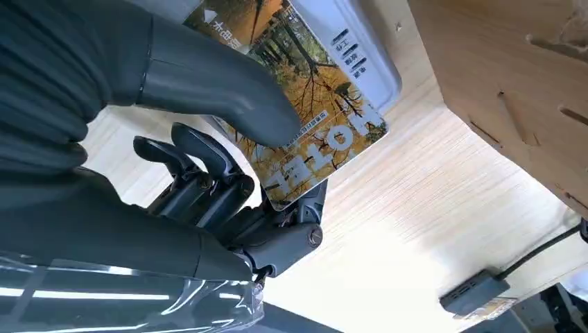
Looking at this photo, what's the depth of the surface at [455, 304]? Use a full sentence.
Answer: The picture puts the surface at [455, 304] at a depth of 37.3 centimetres.
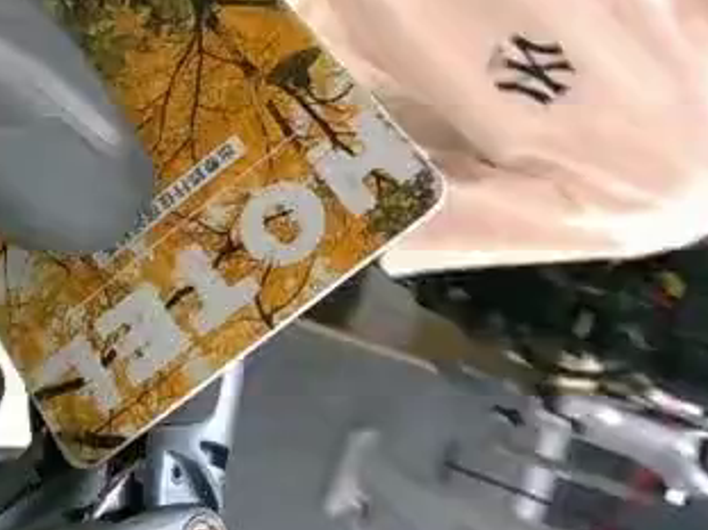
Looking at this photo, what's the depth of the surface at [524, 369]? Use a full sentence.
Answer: The picture puts the surface at [524, 369] at a depth of 230.7 centimetres.
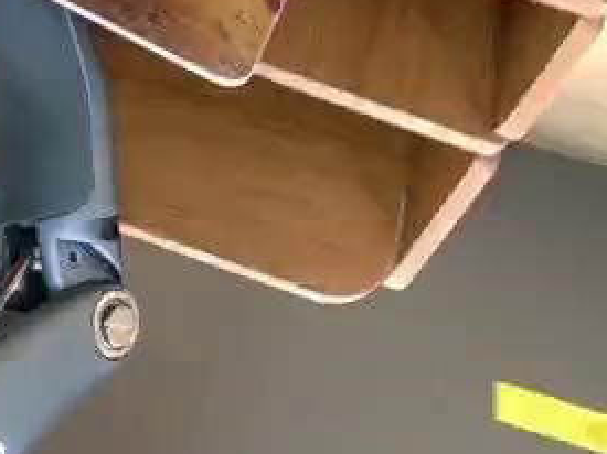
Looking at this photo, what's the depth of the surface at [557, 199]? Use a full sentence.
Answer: The picture puts the surface at [557, 199] at a depth of 34.6 centimetres.
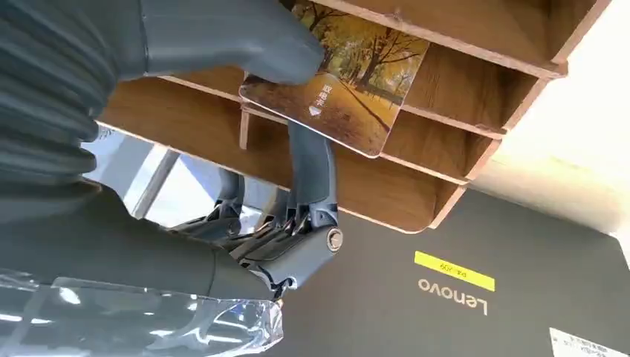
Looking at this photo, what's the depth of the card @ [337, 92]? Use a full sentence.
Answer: The picture puts the card @ [337, 92] at a depth of 12.0 centimetres.
